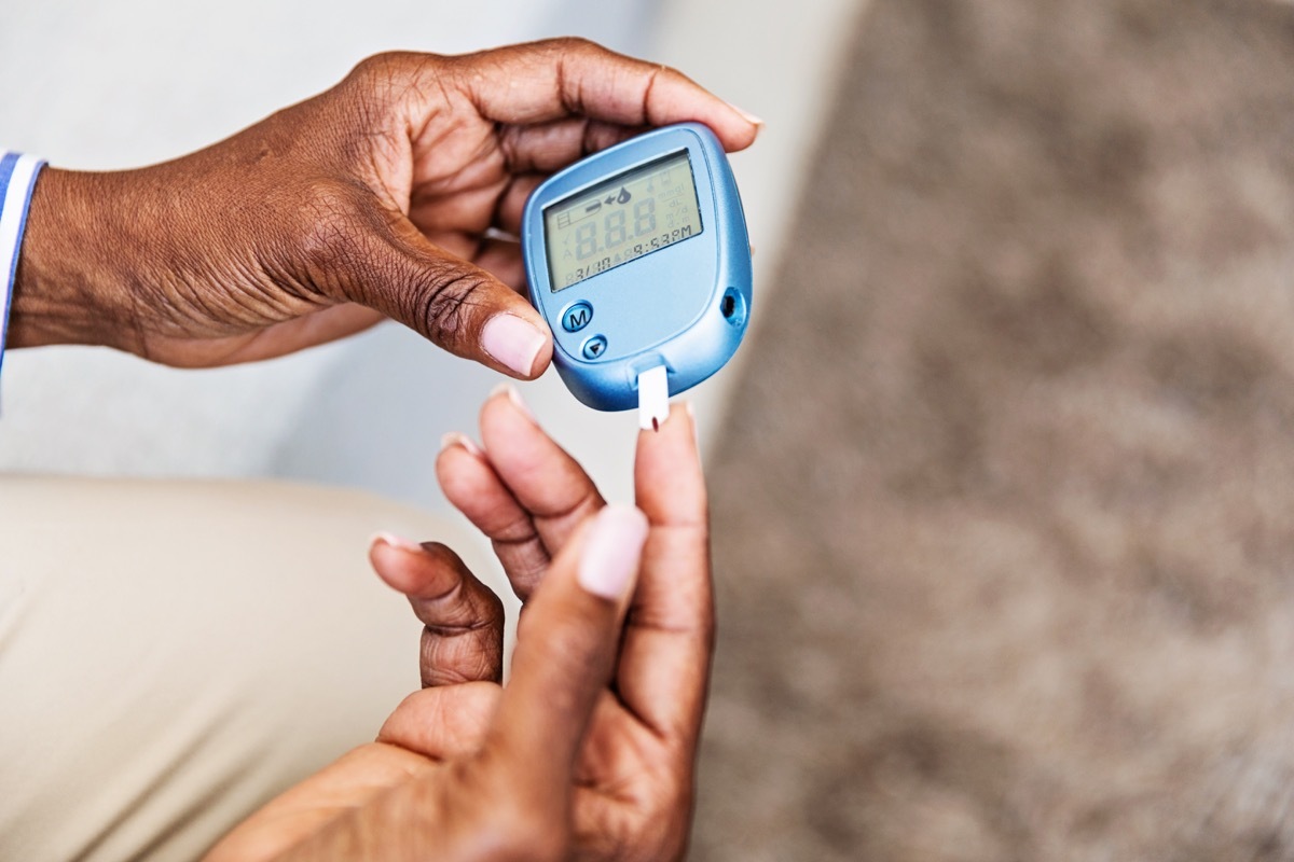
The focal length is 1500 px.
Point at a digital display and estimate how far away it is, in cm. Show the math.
Location: (621, 220)
Edges: (549, 258), (694, 182)
Size in pixels = √((694 − 549)² + (258 − 182)²) = 164 px
Physical size ≈ 4.5 cm
Depth = focal length × physical size / size in pixels = 1500 × 4.5 / 164 = 41.2 cm
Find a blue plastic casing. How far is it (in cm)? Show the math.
Location: (654, 283)
Edges: (609, 407), (694, 123)
Size in pixels = √((694 − 609)² + (407 − 123)²) = 296 px
Physical size ≈ 7.7 cm
Depth = focal length × physical size / size in pixels = 1500 × 7.7 / 296 = 39.0 cm
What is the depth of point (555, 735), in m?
0.290
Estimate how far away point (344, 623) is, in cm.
41.2
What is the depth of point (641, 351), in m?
0.382
